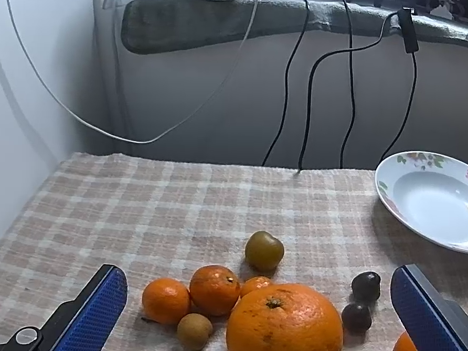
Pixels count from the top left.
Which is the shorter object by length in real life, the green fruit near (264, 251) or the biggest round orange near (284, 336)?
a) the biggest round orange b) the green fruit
b)

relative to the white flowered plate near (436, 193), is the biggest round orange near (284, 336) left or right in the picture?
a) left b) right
a)

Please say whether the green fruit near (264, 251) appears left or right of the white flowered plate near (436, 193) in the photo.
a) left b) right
a)

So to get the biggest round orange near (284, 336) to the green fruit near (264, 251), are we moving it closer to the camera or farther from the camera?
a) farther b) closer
a)

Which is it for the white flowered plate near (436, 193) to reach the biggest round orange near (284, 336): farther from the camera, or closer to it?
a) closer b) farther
a)

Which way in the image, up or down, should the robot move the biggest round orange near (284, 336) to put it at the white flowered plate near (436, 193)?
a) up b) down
a)

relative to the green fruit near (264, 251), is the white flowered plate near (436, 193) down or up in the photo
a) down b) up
b)

